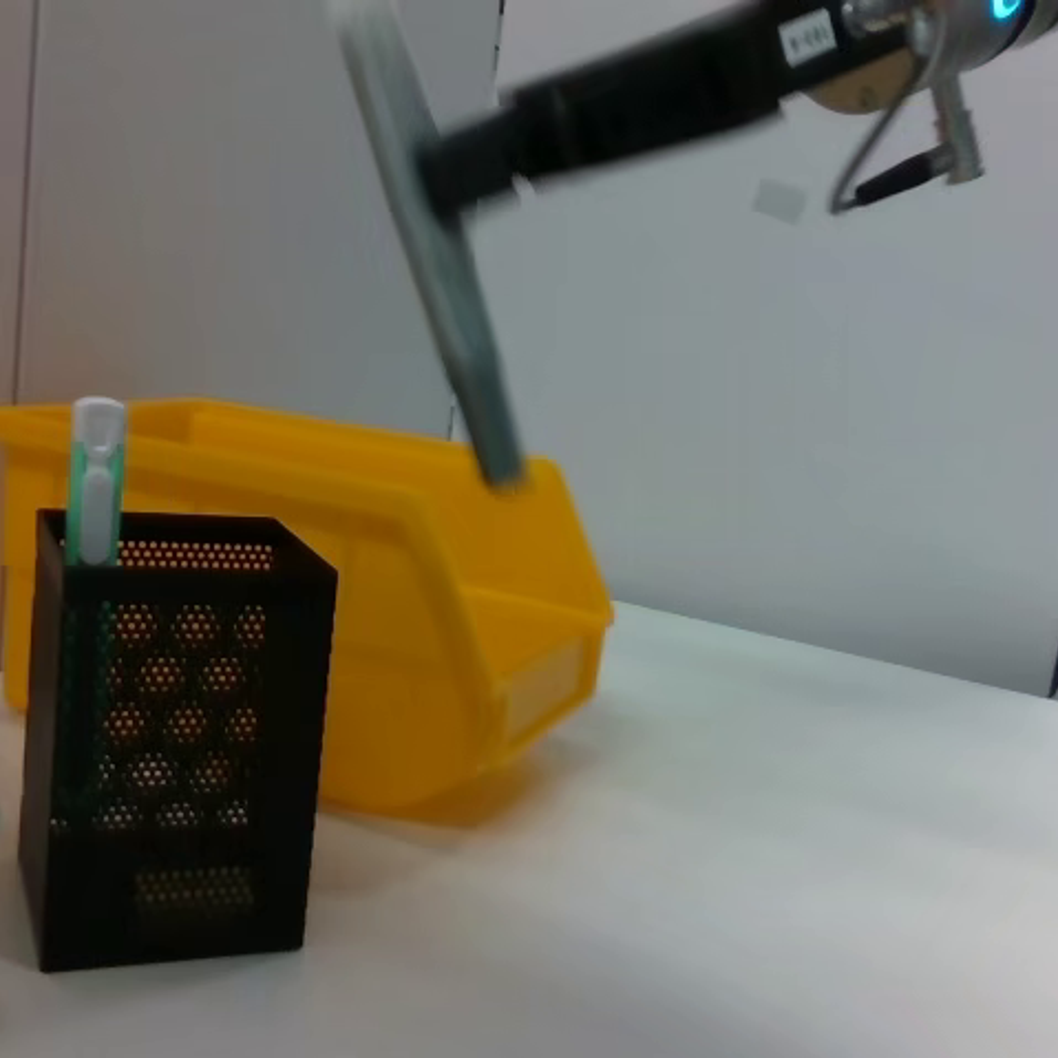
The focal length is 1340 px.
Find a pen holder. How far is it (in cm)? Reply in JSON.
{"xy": [180, 668], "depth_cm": 34.8}
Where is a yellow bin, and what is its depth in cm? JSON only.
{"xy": [473, 628], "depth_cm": 44.6}
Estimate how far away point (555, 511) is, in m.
0.557
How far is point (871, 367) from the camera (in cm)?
81.7
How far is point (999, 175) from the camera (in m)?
0.778
